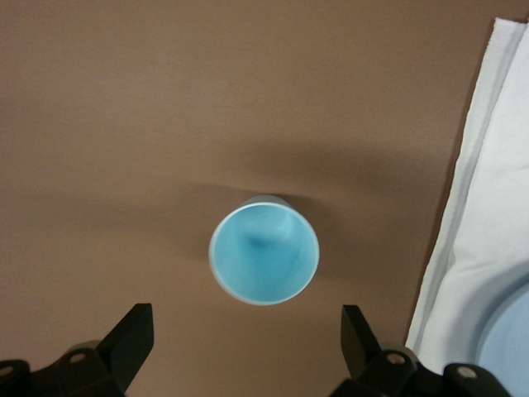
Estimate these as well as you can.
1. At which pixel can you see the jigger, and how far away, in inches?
No jigger in view, so I can't say.
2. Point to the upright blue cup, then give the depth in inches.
column 264, row 254, 12 inches
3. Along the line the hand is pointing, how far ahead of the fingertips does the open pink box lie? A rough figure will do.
The camera can't see the open pink box from here.
